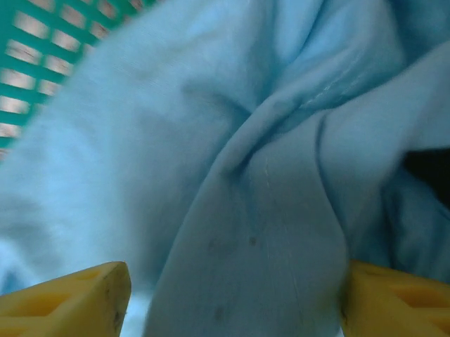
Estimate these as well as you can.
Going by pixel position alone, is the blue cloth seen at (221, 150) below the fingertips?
No.
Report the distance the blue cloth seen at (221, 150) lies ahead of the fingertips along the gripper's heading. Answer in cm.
Still 2 cm.
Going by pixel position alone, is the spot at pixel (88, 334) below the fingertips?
Yes.
